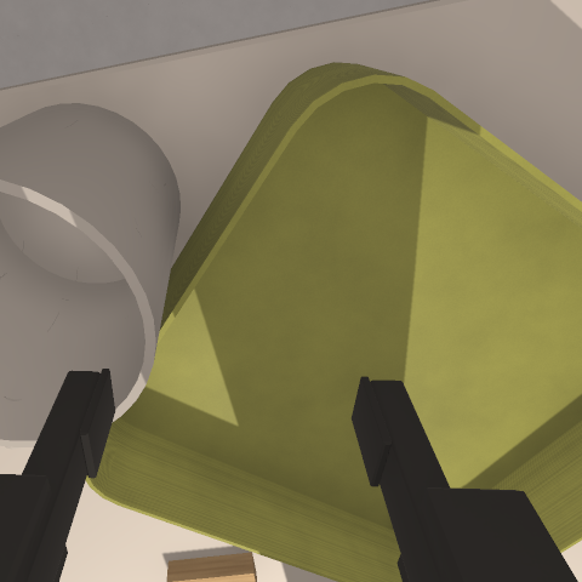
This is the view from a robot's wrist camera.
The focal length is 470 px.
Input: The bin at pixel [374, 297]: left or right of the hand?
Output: right
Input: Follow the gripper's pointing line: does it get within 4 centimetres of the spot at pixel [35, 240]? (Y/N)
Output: N
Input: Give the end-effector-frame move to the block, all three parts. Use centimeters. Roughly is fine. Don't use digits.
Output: left one centimetre, down twenty-eight centimetres, forward ten centimetres
